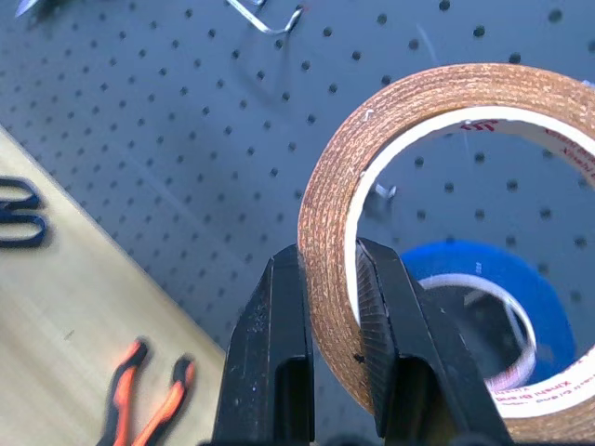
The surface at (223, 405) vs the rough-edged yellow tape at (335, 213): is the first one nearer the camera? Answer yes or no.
Yes.

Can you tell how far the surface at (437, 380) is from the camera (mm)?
58mm.

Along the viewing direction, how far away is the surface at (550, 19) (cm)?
17.5cm.

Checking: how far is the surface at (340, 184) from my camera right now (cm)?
9.9cm.

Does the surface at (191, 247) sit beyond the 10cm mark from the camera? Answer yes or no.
Yes.

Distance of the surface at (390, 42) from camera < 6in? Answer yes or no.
No.

